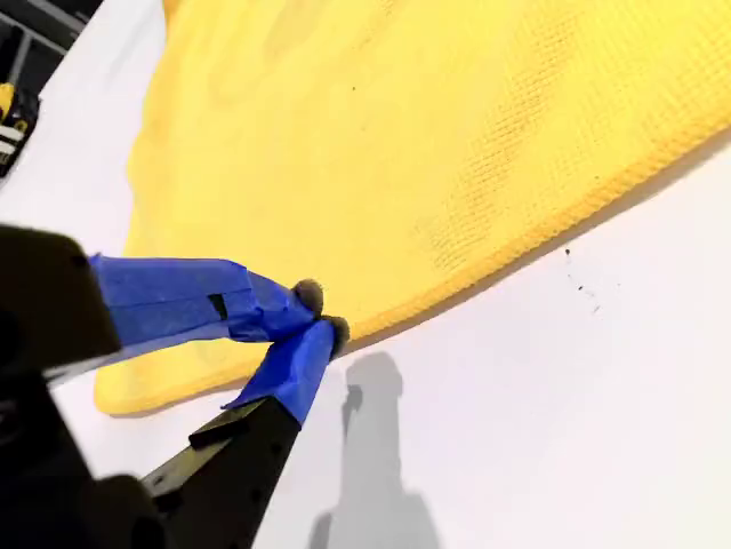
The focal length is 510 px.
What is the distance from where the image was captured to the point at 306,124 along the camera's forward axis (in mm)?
222

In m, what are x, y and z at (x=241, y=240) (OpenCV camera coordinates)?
(-0.057, -0.015, 0.231)

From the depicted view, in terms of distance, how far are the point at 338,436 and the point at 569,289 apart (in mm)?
85

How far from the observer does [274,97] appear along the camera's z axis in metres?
0.249

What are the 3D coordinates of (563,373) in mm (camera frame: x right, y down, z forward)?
(48, 24, 127)

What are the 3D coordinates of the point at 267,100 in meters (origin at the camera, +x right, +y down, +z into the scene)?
(-0.050, -0.085, 0.253)

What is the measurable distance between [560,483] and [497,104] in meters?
0.105

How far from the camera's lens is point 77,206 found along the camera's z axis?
1.417 feet

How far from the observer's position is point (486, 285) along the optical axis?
0.147 meters

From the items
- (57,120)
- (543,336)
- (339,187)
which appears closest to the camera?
(543,336)

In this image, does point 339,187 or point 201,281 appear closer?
point 201,281

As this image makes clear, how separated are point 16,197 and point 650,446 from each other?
666 mm

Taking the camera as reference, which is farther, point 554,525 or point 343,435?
point 343,435

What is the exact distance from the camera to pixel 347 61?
0.216 m

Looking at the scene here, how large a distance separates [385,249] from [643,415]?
89 millimetres

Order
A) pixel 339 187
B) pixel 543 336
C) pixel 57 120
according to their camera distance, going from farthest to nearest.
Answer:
pixel 57 120, pixel 339 187, pixel 543 336

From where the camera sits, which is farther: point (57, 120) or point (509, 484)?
point (57, 120)

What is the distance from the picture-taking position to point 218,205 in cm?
25.5

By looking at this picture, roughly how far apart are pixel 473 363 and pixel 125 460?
179 mm

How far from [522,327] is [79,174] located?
44.7 centimetres

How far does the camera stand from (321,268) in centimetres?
18.9

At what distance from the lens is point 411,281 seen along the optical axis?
0.527 ft

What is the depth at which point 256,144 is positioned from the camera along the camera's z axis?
248mm
